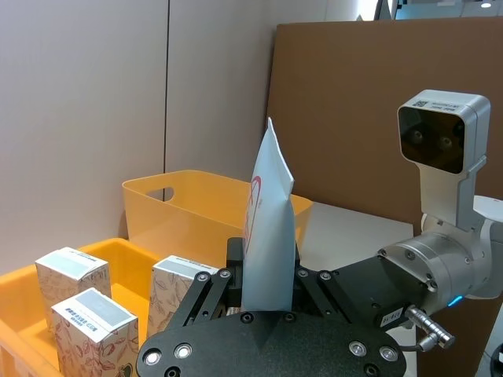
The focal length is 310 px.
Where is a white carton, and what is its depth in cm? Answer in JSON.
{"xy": [97, 331], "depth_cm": 22.5}
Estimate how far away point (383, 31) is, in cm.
75.4
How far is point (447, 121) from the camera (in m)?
0.170
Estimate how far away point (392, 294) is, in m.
0.203
